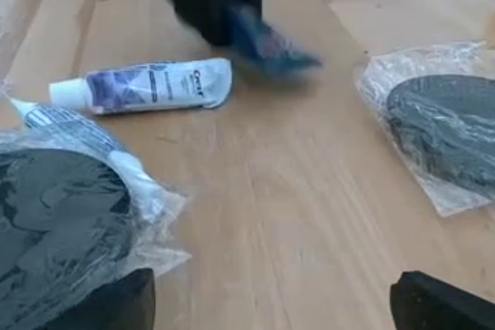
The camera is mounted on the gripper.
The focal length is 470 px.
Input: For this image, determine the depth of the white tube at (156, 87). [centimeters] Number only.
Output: 25.2
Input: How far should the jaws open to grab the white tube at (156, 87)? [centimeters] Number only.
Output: 2.4
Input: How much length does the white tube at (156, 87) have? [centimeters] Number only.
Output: 9.7
